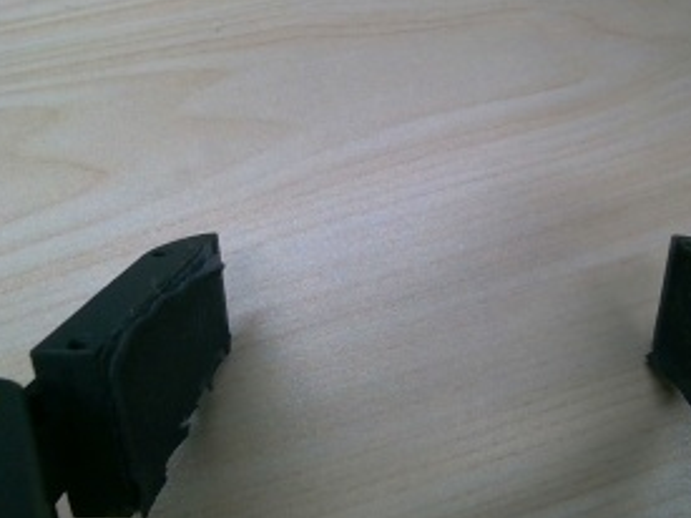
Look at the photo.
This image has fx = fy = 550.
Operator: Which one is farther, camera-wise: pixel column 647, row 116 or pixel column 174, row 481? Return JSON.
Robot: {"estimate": "pixel column 647, row 116"}
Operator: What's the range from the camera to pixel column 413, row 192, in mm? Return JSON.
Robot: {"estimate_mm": 120}
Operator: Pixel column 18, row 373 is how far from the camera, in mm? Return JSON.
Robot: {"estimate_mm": 108}
